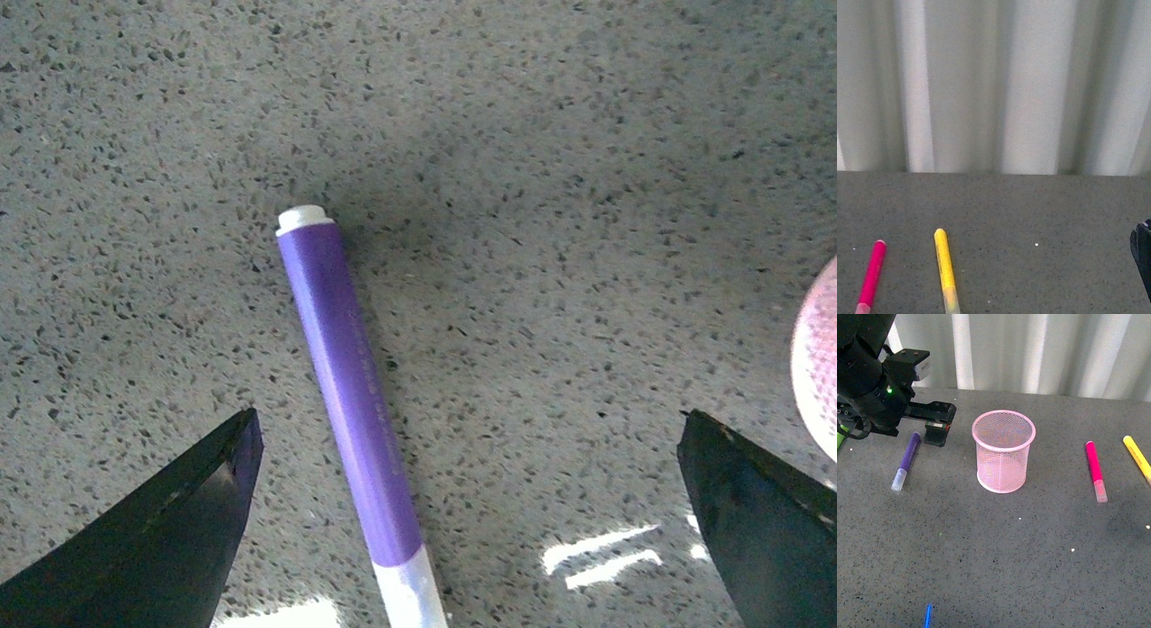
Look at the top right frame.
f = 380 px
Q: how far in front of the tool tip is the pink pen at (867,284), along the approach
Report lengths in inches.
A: Along the gripper's pointing direction, the pink pen at (867,284) lies ahead of the fingertips by 8.6 inches.
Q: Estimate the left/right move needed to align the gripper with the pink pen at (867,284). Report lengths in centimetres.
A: The arm's lateral step to align the jaws with the pink pen at (867,284) is 9.2 centimetres left.
